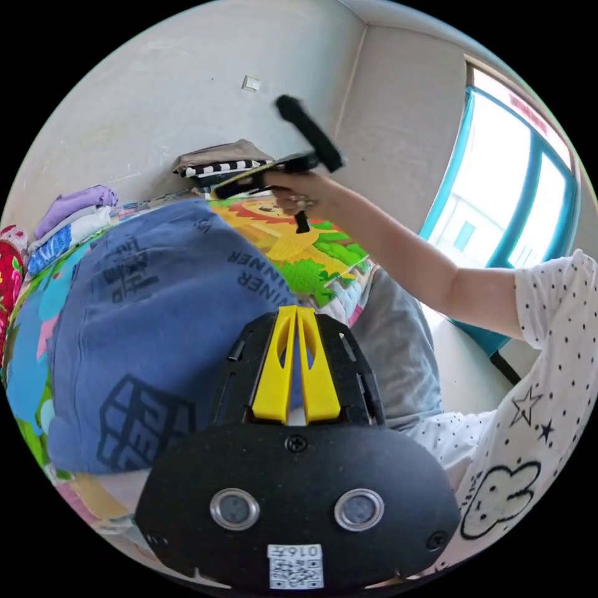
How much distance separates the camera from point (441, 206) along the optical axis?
113.8cm

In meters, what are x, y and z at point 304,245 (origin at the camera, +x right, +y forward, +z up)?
(0.005, 0.370, 0.128)

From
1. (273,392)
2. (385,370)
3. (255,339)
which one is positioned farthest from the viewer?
(385,370)

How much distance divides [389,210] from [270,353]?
5.845 ft

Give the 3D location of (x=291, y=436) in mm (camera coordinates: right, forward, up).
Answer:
(-3, 47, -42)

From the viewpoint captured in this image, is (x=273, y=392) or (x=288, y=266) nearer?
(x=273, y=392)

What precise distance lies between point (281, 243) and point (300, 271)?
0.10 m

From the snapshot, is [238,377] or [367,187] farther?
[367,187]

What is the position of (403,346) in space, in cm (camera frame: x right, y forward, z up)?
(21.9, 33.7, -9.0)

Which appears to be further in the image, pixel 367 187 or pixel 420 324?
pixel 367 187

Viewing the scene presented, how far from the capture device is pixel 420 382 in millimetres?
301

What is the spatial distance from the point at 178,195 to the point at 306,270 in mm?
923

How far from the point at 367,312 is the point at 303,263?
0.20 m

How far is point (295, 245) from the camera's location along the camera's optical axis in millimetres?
366

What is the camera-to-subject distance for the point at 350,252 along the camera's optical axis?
1.270 feet

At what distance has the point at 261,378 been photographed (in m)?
0.07

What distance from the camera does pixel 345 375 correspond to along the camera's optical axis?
0.07 metres

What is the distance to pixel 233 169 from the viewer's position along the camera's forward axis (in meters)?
0.58

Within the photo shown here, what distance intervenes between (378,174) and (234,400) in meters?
1.86

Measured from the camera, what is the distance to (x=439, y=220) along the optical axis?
1.25 m

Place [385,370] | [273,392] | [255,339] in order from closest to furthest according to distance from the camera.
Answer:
[273,392] < [255,339] < [385,370]

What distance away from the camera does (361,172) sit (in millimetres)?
1335

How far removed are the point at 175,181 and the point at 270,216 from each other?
29.77 inches
